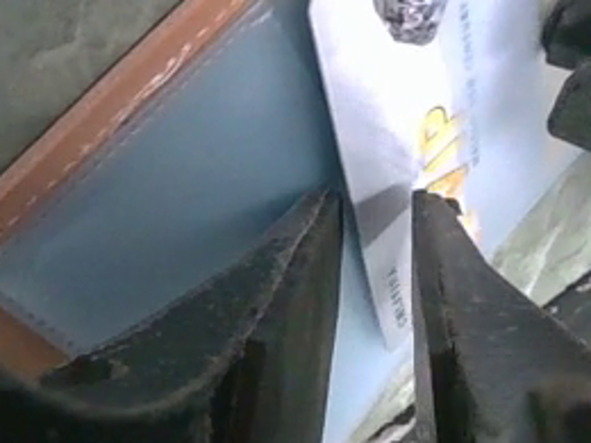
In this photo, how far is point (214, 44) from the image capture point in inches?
4.85

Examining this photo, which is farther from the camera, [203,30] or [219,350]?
[203,30]

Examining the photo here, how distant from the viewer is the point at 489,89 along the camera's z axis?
170 mm

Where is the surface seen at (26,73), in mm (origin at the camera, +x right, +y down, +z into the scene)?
(-32, -18, 109)

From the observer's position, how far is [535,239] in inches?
8.83

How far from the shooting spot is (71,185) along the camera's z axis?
0.397ft

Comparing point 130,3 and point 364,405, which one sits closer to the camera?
point 130,3

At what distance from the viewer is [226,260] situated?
14.6cm

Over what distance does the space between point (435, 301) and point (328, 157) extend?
0.058m

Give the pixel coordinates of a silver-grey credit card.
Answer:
(444, 67)

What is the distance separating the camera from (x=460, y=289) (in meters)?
0.099

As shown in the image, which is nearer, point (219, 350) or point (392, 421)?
point (219, 350)

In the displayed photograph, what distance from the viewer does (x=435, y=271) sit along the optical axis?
4.18 inches

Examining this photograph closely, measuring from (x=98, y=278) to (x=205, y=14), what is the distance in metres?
0.040

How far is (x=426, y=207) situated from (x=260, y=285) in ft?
0.128

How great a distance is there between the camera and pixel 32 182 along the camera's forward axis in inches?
4.59

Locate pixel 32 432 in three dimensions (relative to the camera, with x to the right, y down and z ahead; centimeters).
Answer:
(-1.1, 0.9, 3.9)

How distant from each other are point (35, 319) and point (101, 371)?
52 millimetres
